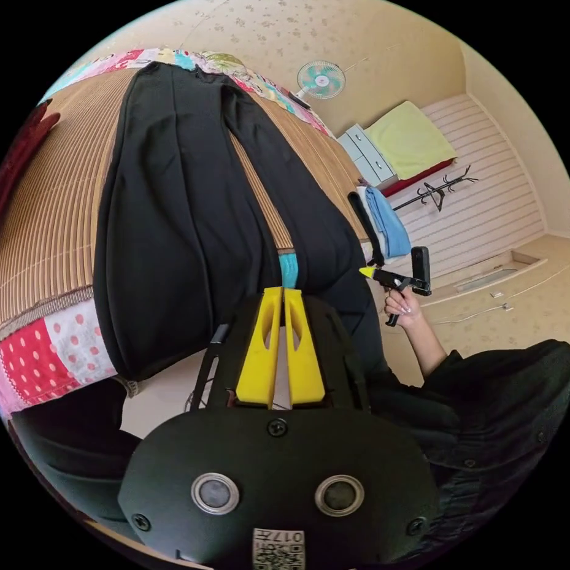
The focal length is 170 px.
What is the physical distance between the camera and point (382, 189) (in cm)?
205.0

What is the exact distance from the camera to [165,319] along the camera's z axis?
0.473ft

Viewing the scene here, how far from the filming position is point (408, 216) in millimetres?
2100

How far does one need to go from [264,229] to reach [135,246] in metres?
0.17

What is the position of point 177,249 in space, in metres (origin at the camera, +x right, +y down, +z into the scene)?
(-0.104, -0.035, 0.148)

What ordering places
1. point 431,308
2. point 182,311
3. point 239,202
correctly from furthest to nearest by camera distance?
point 431,308 → point 239,202 → point 182,311

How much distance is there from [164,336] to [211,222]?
0.14 metres

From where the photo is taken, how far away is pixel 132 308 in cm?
11.6

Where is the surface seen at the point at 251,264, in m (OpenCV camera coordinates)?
(-0.042, -0.025, 0.214)

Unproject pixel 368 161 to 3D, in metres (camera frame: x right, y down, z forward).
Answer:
(1.087, -1.632, 1.795)

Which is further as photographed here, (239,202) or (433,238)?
(433,238)

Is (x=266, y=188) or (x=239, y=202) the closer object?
(x=239, y=202)

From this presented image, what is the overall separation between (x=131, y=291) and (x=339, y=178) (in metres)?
0.88

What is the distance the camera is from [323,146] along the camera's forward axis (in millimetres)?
773

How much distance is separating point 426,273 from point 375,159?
7.500 feet

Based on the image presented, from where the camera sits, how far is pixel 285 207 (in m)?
0.33

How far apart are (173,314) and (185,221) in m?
0.10

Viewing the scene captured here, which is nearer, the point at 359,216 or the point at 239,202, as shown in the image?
the point at 239,202

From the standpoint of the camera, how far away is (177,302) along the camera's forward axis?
0.494 ft

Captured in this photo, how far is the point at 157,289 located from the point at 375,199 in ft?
2.85

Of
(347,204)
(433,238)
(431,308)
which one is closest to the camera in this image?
(347,204)

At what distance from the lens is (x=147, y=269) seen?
12.6 cm

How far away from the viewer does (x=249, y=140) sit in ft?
1.09
